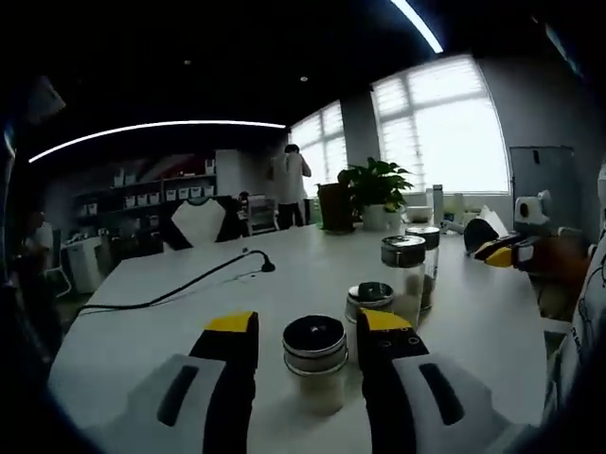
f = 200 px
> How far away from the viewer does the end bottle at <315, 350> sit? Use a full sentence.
The distance from the camera to the end bottle at <315, 350> is 4.2 in.
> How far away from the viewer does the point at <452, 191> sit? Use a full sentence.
The distance from the camera to the point at <452, 191> is 75.2 in.
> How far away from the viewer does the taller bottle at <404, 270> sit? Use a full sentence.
The distance from the camera to the taller bottle at <404, 270> is 7.7 in.
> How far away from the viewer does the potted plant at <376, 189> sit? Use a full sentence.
The distance from the camera to the potted plant at <376, 189> is 36.7 in.
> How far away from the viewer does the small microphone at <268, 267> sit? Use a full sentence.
The distance from the camera to the small microphone at <268, 267> is 19.9 in.
